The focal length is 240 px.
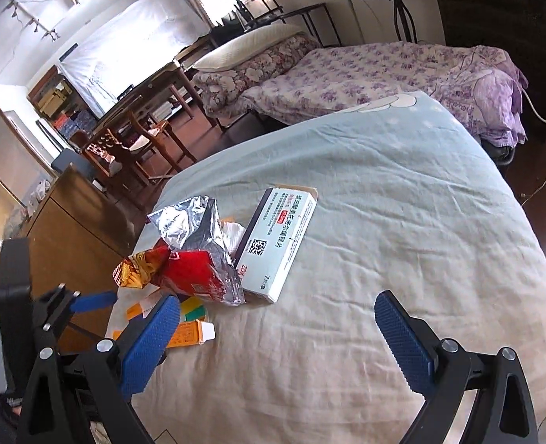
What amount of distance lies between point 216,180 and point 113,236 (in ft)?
3.959

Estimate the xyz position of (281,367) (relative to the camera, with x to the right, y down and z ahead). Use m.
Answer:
(0.005, 0.100, 0.145)

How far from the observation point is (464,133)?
0.191 m

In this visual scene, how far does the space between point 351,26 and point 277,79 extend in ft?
2.423

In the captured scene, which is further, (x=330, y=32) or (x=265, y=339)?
(x=330, y=32)

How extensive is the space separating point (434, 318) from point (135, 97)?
2.125 metres

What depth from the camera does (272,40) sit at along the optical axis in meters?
1.199

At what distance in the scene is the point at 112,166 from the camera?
1.184 meters

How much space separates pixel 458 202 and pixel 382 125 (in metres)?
0.134

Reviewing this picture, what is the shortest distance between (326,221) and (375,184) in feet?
0.187

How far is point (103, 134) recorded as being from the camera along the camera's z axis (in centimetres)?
101.5

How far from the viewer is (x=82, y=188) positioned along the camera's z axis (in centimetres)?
112.8

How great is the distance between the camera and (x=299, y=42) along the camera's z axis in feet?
4.042

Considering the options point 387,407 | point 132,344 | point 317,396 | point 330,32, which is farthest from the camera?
point 330,32

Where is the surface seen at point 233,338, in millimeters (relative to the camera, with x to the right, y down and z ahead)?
(-32, 92, 174)

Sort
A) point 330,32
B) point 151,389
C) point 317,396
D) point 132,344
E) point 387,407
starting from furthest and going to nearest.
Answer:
point 330,32 > point 151,389 > point 317,396 > point 387,407 > point 132,344

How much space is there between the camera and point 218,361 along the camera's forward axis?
167 millimetres

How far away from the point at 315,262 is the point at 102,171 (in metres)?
1.509

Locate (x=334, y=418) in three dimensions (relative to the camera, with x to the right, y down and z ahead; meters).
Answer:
(0.037, 0.120, 0.109)

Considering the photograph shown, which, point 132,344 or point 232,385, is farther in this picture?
point 232,385

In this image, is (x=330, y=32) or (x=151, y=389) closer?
(x=151, y=389)

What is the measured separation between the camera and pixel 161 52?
2380mm

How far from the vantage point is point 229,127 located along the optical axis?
182.8cm
